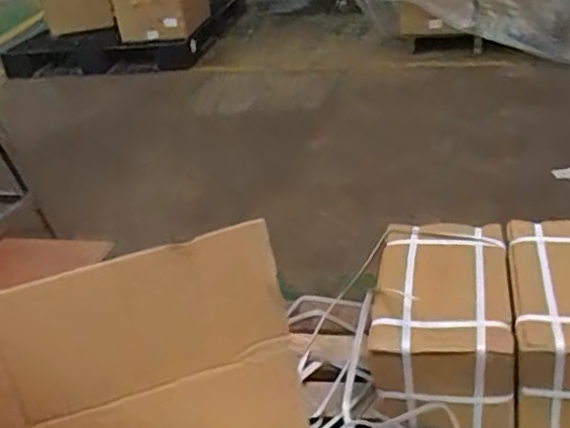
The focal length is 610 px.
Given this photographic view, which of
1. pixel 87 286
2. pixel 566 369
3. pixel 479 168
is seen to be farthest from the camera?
pixel 479 168

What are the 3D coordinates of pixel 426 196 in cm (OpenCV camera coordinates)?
(50.8, -6.2, 211.5)

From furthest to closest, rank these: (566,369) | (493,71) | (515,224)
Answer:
(493,71) → (515,224) → (566,369)

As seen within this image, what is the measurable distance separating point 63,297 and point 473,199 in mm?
1804

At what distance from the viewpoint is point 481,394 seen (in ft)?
2.87

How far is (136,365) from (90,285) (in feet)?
0.20

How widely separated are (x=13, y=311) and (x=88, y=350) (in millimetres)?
50

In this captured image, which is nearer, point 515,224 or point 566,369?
point 566,369

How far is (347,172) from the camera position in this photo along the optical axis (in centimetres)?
200.3

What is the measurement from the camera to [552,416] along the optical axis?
2.861 ft

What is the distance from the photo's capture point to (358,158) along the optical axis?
1.99 m

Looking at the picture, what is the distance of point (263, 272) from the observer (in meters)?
0.42

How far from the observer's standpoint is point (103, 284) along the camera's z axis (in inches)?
15.52

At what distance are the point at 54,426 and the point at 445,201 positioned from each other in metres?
1.83

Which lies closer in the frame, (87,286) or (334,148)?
(87,286)

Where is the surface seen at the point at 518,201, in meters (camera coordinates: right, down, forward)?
(0.773, -0.040, 1.931)

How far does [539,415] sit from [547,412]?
13 mm

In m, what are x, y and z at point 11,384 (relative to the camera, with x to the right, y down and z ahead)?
(-0.167, 0.104, 0.401)

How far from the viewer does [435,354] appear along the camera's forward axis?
86.3 cm

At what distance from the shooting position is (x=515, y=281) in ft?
3.24

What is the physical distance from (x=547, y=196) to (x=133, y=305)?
5.760 feet

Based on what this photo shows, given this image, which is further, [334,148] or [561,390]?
[334,148]

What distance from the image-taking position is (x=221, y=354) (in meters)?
0.42
